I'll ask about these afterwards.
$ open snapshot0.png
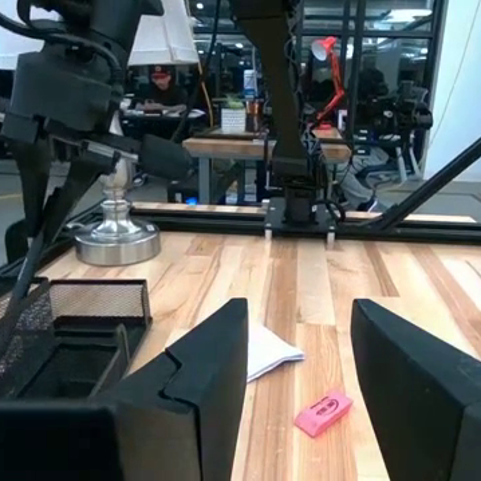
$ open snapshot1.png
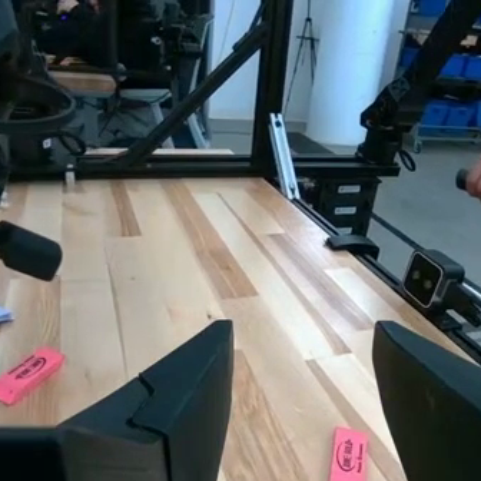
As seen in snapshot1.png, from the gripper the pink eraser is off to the left.
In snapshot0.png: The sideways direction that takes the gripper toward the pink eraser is right.
